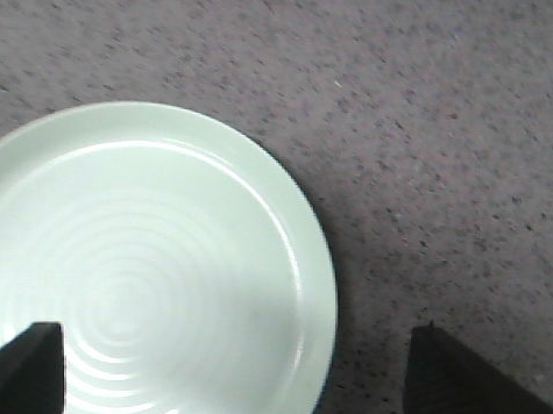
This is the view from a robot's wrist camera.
Q: What forward advance puts the fingertips level with the plate?
A: 15.4 cm
Q: right of the claw: the plate? Write 1 for yes and 0 for no.
A: 0
